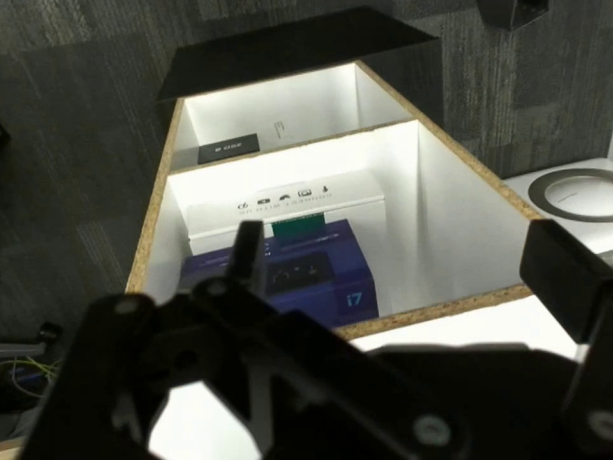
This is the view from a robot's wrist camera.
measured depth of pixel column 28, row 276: 1.48 m
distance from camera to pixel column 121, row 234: 1.47 m
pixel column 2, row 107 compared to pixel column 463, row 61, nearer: pixel column 2, row 107
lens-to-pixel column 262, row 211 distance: 0.57 m
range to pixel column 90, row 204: 1.42 m
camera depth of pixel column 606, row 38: 1.50 m
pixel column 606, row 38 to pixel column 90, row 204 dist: 1.71 m
